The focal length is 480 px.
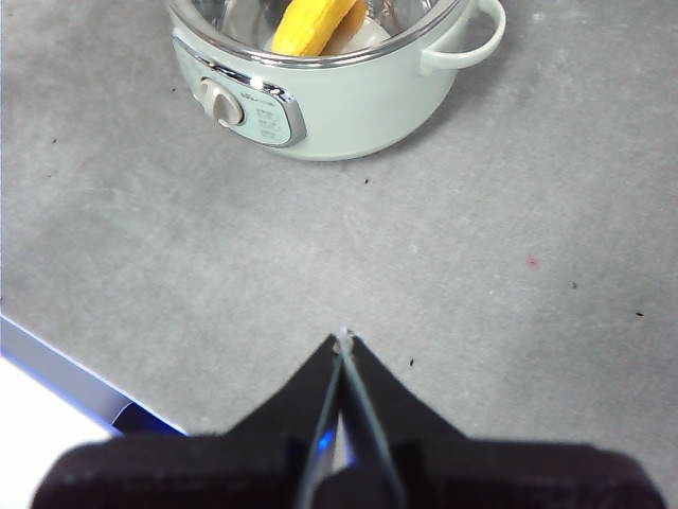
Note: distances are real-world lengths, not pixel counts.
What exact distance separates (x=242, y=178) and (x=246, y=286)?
10.4 centimetres

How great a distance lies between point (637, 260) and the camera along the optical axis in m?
0.40

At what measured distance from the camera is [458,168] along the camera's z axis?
0.43 meters

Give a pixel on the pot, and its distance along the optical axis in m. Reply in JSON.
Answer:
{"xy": [339, 85], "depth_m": 0.332}

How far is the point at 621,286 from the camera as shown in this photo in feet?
1.28

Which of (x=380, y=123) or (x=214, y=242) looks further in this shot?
(x=214, y=242)

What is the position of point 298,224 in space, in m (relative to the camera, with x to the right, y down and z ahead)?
(-0.044, -0.025, 0.423)

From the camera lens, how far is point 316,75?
0.32 meters

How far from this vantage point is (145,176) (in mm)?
444

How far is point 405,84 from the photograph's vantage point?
35.5cm

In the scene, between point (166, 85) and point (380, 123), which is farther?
point (166, 85)

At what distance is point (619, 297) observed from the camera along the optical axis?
0.39 m

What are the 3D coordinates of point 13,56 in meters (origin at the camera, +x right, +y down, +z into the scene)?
(-0.348, -0.205, 0.496)

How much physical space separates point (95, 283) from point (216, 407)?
15.2 centimetres

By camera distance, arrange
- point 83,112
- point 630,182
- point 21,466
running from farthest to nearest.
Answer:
1. point 83,112
2. point 630,182
3. point 21,466

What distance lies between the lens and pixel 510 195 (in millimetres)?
424

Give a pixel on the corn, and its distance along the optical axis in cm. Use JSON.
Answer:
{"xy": [308, 27], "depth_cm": 38.5}

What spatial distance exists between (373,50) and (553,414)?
29.3cm

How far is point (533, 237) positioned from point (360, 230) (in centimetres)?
14.8
